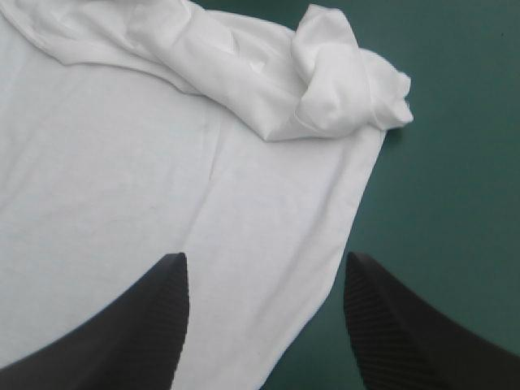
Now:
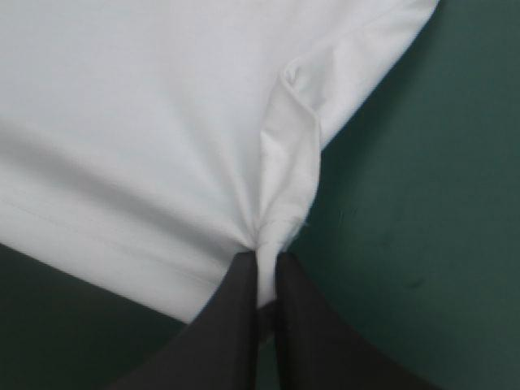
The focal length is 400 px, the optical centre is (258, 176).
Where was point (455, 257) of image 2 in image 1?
out of view
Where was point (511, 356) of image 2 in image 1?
out of view
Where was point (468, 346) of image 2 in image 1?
out of view
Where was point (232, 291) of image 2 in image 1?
on the gripper
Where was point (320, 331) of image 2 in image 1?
on the gripper
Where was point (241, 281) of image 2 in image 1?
on the gripper
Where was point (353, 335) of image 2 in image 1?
on the gripper
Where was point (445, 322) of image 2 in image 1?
out of view
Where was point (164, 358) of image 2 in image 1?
on the gripper
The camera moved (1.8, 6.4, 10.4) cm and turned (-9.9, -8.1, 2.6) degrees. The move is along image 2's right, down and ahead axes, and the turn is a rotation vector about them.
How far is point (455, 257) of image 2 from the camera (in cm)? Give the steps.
In image 1: out of view, so can't triangulate
Estimated depth ≈ 18.6 cm
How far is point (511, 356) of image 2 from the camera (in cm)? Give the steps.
In image 1: out of view, so can't triangulate
Estimated depth ≈ 17.2 cm
